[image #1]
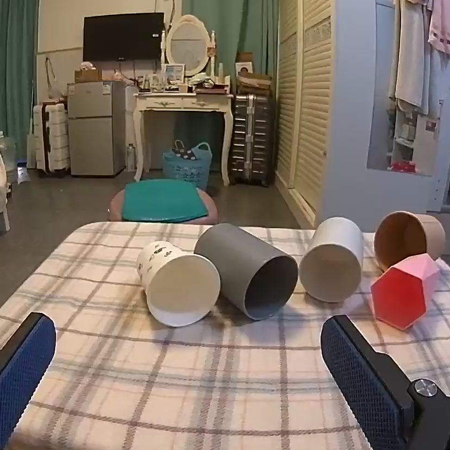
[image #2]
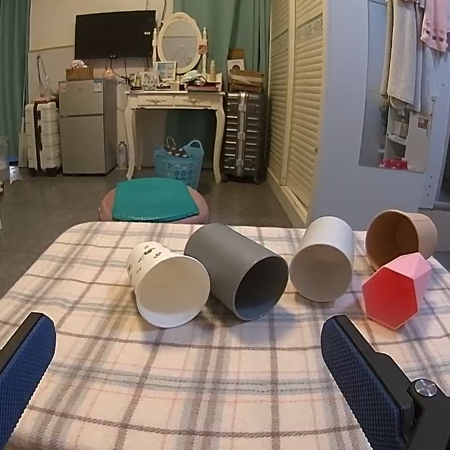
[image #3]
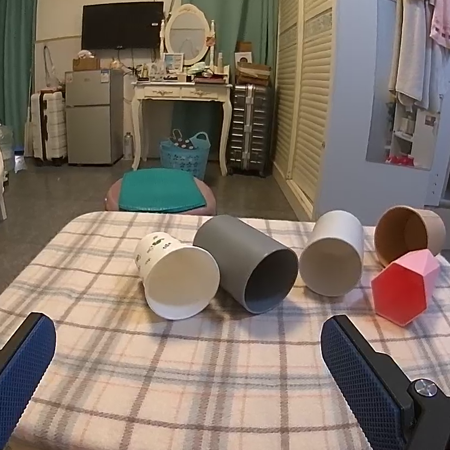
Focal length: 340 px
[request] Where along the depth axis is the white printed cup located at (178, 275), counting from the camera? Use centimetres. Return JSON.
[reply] {"result_cm": 29}
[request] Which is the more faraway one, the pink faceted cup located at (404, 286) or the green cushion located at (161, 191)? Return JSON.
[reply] {"result": "green cushion"}
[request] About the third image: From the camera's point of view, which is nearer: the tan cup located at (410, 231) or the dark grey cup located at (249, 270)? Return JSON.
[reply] {"result": "dark grey cup"}
